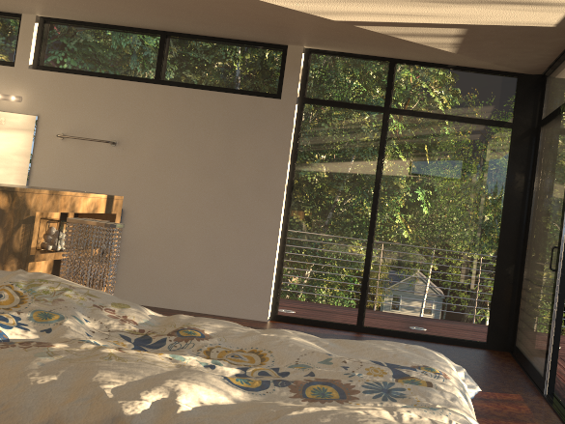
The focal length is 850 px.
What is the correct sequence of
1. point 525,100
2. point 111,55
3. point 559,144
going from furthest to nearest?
1. point 111,55
2. point 525,100
3. point 559,144

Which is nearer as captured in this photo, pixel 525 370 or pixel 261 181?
pixel 525 370

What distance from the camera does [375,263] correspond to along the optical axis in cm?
763

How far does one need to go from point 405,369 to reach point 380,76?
17.7ft

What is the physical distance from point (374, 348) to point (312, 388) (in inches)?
29.4

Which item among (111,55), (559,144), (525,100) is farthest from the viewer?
(111,55)

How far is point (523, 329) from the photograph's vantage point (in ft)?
22.3

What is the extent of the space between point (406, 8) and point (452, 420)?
3431mm

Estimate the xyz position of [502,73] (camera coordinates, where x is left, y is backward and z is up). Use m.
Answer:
(-1.97, -7.47, 1.24)

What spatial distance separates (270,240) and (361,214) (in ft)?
2.76

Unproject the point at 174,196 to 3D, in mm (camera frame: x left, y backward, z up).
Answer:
(957, -7792, 142)

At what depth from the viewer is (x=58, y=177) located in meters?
7.95

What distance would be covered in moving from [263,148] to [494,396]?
128 inches

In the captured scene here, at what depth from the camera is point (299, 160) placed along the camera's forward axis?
774cm

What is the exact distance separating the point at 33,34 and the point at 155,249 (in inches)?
89.0

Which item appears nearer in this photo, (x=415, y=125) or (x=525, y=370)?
(x=525, y=370)

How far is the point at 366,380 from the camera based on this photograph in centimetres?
237

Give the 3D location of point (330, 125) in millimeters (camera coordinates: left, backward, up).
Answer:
(-438, -7702, 786)

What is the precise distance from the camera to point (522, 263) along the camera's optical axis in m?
7.43

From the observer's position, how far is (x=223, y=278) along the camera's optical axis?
7722 millimetres

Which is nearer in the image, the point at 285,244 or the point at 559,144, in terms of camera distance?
the point at 559,144

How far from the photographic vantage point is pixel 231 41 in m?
7.81

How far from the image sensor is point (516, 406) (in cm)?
517
